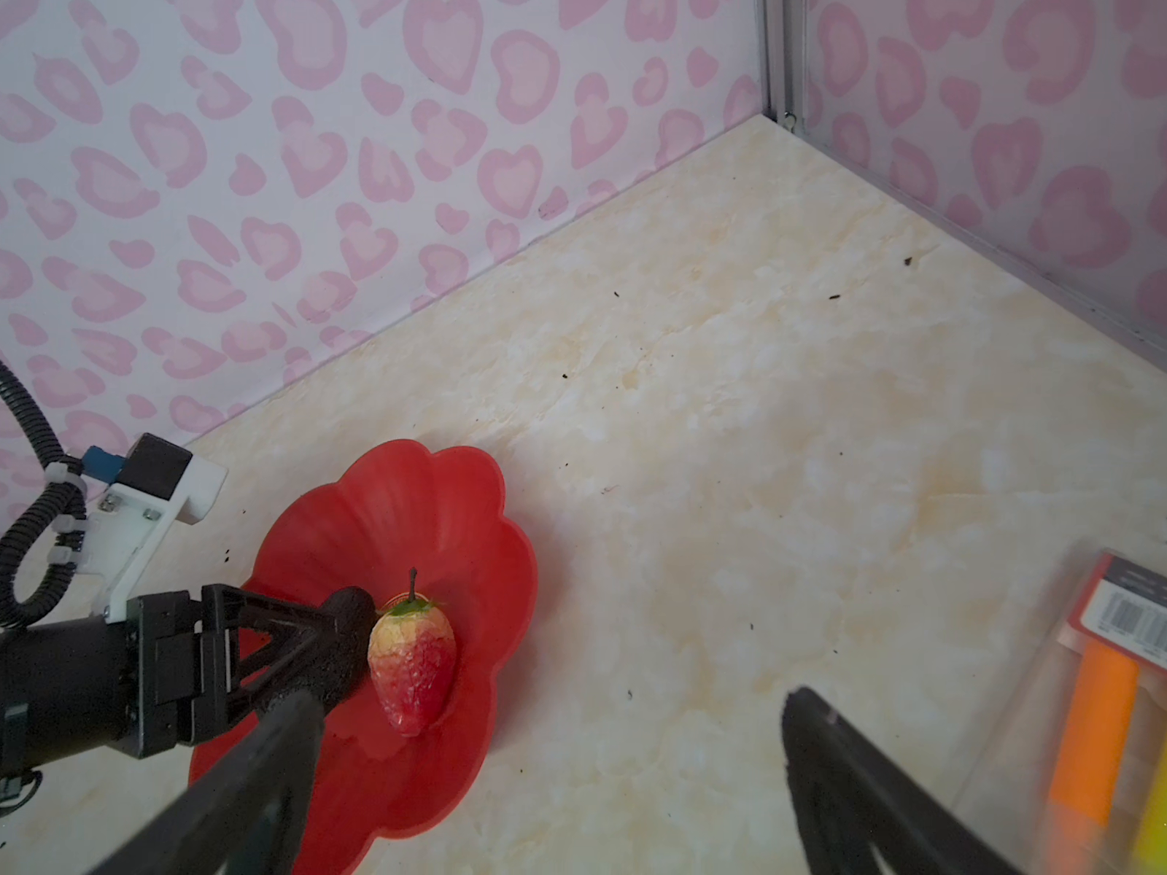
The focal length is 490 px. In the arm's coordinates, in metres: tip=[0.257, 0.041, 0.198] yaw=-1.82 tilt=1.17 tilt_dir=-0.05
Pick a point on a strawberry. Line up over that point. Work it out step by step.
Strawberry: pixel (412, 651)
Spot straight below the gripper: (706, 792)
Gap right in the image ≈ -0.147 m
Gap up in the image ≈ 0.065 m
Image right, in the arm's axes = (cos(yaw), sin(yaw)) = (cos(-1.82), sin(-1.82)) = (-0.247, -0.969)
Image up, in the arm's axes = (-sin(yaw), cos(yaw)) = (0.969, -0.247)
Move = gap right · image right + gap up · image up = -0.147 · (-0.247, -0.969) + 0.065 · (0.969, -0.247) = (0.099, 0.126) m
Target = tip + move = (0.257, 0.041) + (0.099, 0.126) = (0.356, 0.167) m
Distance to move = √(0.099² + 0.126²) = 0.160 m
Lined up before moving (within 0.02 m)? 0.160 ≥ 0.02, so no
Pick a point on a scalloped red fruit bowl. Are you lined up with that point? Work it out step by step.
Scalloped red fruit bowl: pixel (412, 508)
Spot straight below the gripper: (706, 792)
Gap right in the image ≈ -0.188 m
Gap up in the image ≈ 0.177 m
Image right, in the arm's axes = (cos(yaw), sin(yaw)) = (cos(-1.82), sin(-1.82)) = (-0.247, -0.969)
Image up, in the arm's axes = (-sin(yaw), cos(yaw)) = (0.969, -0.247)
Move = gap right · image right + gap up · image up = -0.188 · (-0.247, -0.969) + 0.177 · (0.969, -0.247) = (0.218, 0.138) m
Target = tip + move = (0.257, 0.041) + (0.218, 0.138) = (0.475, 0.179) m
Distance to move = √(0.218² + 0.138²) = 0.258 m
Lined up (within 0.02 m)? 0.258 ≥ 0.02, so no
